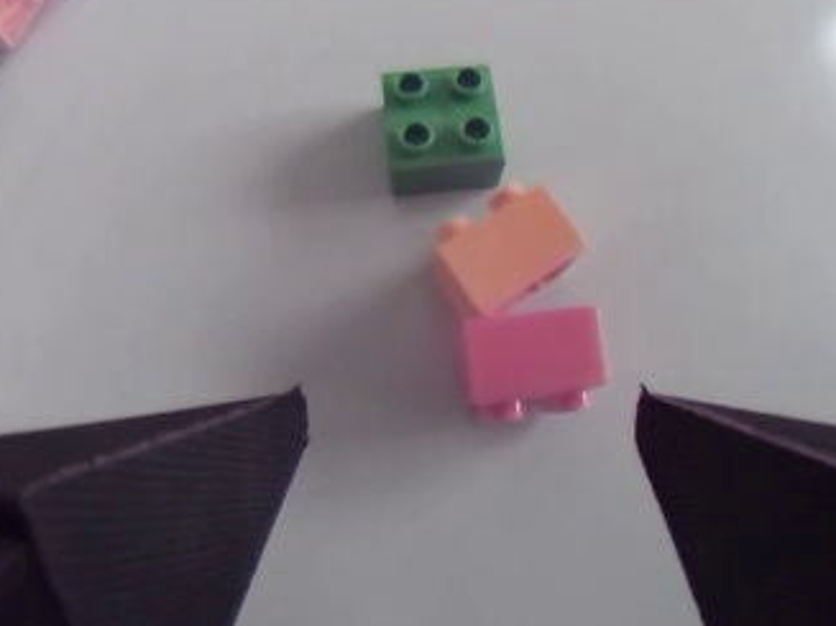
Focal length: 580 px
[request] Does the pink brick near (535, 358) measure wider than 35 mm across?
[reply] No
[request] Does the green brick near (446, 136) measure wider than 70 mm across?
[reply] No
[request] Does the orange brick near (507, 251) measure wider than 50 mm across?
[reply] No
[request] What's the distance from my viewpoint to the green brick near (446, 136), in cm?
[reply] Estimated at 15.3 cm.
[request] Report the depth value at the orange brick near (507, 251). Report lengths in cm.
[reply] Roughly 13.5 cm.
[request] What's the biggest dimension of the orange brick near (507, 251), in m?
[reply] I'd say 0.033 m.
